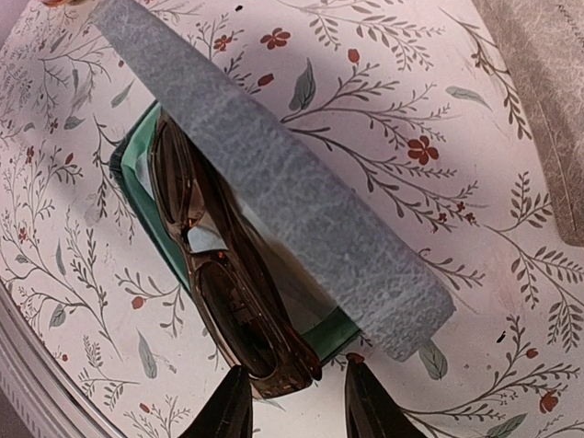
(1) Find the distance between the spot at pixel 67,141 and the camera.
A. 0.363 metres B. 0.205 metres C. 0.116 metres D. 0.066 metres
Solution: B.
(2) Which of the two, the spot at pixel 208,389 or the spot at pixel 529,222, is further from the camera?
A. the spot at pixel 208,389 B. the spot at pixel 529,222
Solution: A.
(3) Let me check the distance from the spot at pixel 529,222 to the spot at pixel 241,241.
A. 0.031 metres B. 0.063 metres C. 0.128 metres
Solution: C.
